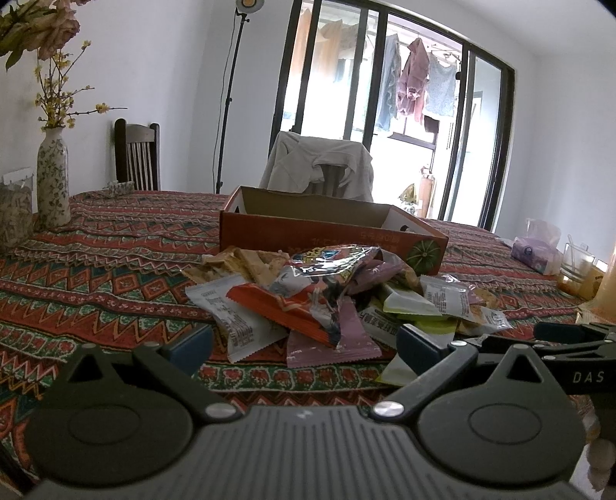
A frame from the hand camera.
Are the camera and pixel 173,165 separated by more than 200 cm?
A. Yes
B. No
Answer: B
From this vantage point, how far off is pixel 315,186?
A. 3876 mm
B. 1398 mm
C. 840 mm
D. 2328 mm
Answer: B
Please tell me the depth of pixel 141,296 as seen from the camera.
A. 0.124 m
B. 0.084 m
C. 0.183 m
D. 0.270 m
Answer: D
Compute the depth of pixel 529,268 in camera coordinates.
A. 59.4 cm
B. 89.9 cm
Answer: A
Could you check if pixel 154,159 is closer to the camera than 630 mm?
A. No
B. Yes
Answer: A
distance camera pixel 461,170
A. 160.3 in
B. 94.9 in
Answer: B
